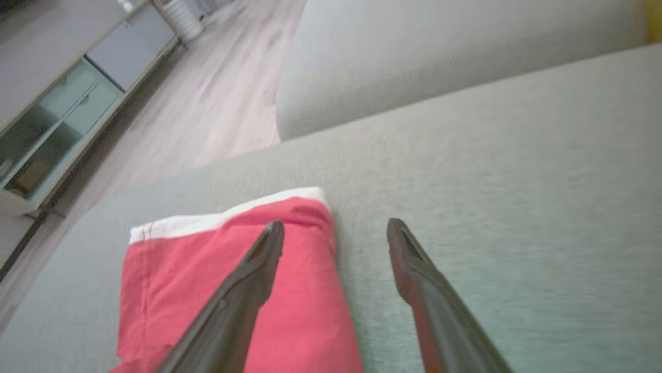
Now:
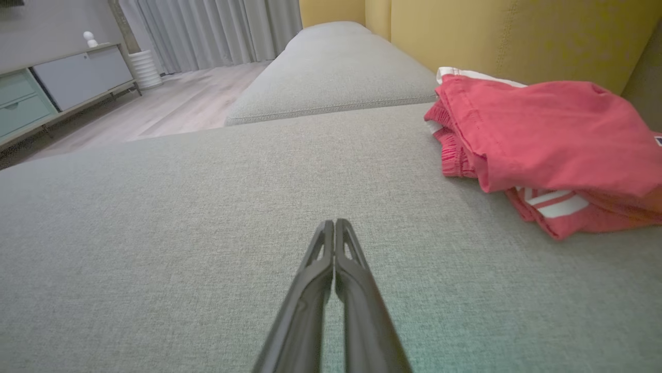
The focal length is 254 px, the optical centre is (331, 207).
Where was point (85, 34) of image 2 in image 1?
[118, 1]
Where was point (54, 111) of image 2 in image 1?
[119, 93]
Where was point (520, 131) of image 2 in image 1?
out of view
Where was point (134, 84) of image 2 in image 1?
[178, 39]
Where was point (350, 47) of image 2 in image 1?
out of view
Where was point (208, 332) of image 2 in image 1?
out of view
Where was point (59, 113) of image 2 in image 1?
[124, 94]
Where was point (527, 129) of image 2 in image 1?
out of view
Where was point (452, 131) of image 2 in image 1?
out of view
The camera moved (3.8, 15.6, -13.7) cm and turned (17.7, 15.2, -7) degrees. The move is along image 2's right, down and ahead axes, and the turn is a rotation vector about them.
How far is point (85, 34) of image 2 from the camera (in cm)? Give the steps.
Match in image 1: (118, 1)
Lens distortion: too large to triangulate
Estimated depth ≈ 215.1 cm
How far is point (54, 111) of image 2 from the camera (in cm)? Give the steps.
Match in image 1: (119, 93)
Lens distortion: too large to triangulate
Estimated depth ≈ 170.1 cm
